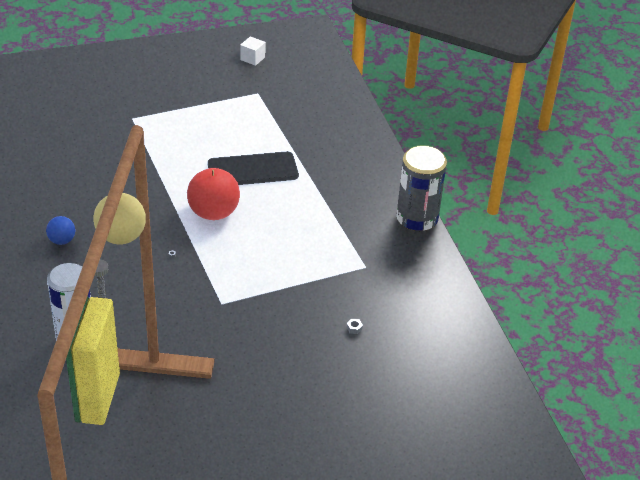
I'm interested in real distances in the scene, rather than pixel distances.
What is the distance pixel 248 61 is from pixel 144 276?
0.769 metres

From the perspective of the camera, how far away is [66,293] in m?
1.564

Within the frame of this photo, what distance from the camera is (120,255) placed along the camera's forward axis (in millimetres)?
1805

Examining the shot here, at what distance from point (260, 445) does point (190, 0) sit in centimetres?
222.7

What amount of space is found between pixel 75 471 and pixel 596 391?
131.0 cm

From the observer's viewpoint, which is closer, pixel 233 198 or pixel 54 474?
pixel 54 474

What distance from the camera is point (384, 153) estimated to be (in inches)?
79.33

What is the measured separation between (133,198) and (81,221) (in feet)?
1.841

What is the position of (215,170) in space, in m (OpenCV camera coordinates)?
(-0.160, -0.106, 1.844)

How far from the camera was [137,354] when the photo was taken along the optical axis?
164.4cm

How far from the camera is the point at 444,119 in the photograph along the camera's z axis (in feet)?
10.363

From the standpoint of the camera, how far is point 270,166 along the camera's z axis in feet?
6.434

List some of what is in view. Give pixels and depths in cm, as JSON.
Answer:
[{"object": "sponge", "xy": [93, 362], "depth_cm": 114.9}, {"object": "ball", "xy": [124, 220], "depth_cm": 130.1}]

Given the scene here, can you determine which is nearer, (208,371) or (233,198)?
(208,371)

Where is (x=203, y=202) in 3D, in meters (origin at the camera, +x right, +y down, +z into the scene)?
(-0.176, -0.057, 1.822)

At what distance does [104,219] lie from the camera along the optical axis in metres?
1.251

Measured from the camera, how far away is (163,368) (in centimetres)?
162.8

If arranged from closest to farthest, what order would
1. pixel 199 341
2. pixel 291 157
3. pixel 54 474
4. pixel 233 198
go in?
pixel 54 474
pixel 199 341
pixel 233 198
pixel 291 157
